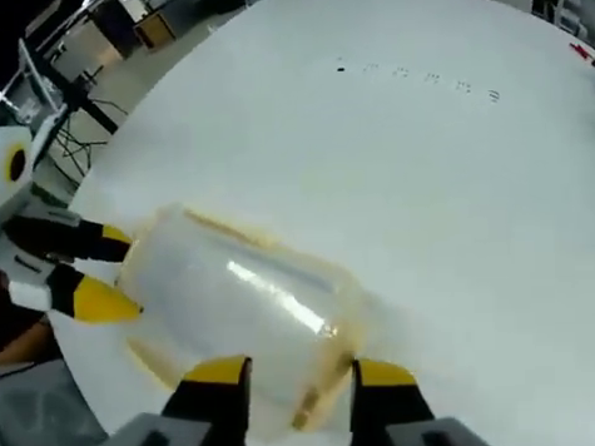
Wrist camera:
Given the yellow latch near (312, 394) and the desk near (457, 187), the farther one from the lens is the desk.
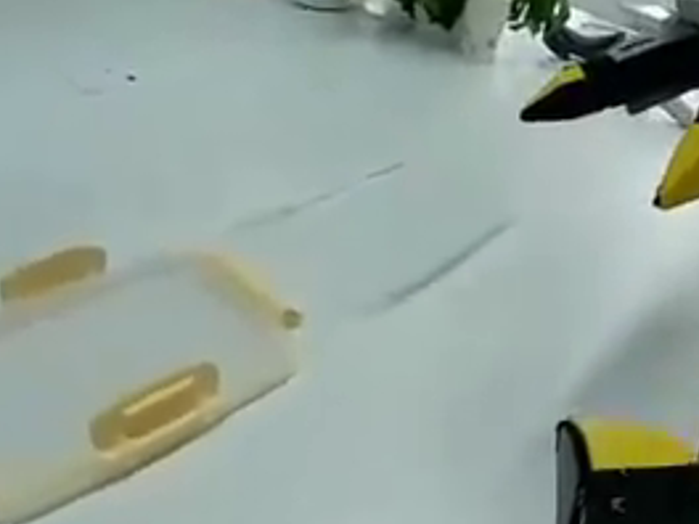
Given the white table near (215, 128) and the spot at (626, 316), the farther one from the lens is the white table near (215, 128).
